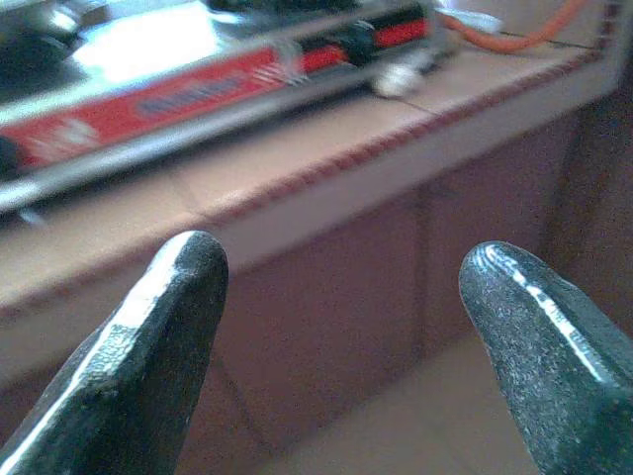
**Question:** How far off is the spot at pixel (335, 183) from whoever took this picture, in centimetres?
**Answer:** 38.3 centimetres.

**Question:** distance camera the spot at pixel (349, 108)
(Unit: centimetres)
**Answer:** 45.1 centimetres.

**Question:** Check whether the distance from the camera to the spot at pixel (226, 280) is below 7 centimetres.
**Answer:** No.

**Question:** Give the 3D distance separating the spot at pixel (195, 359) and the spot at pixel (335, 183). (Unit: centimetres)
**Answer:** 31.6 centimetres.

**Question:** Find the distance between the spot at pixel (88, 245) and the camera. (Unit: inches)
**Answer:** 12.1 inches.

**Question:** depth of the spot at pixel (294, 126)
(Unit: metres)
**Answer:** 0.431 metres.

